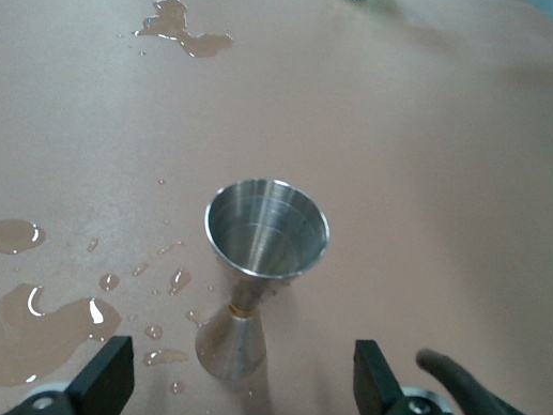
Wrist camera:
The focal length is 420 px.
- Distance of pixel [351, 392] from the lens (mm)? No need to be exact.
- Around 241 mm.
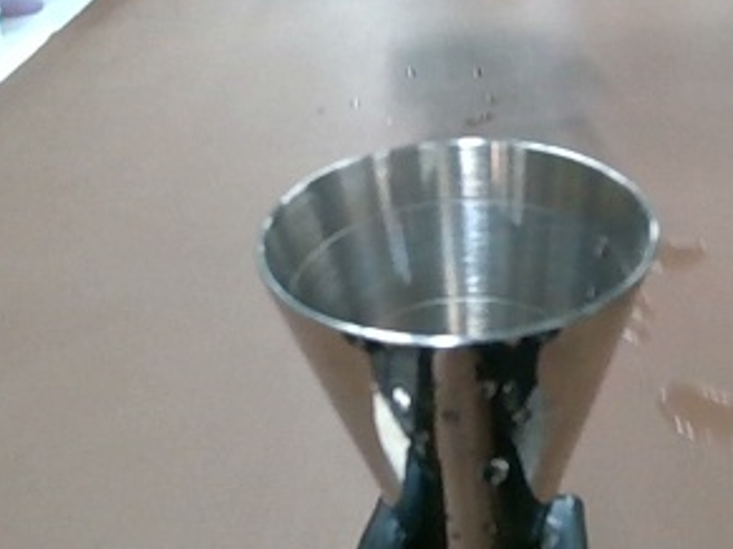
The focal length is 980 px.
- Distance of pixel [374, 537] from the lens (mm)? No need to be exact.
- Around 150 mm.
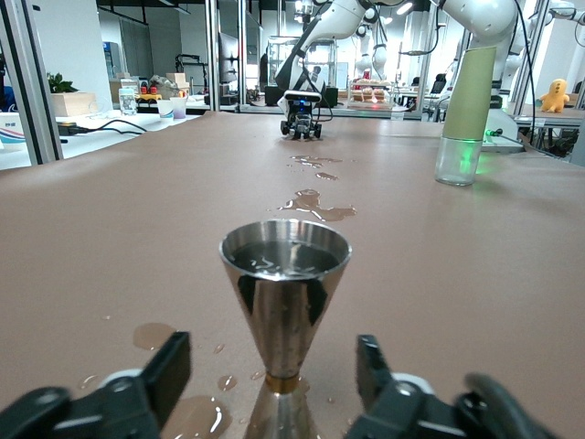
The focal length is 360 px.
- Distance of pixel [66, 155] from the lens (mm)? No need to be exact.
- Around 816 mm.
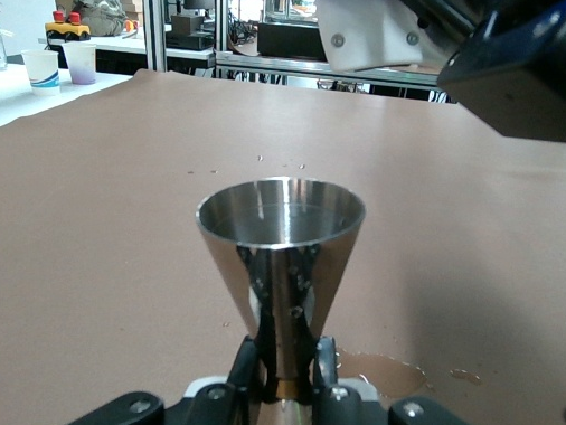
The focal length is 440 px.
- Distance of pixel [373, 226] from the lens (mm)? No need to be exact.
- Around 472 mm.
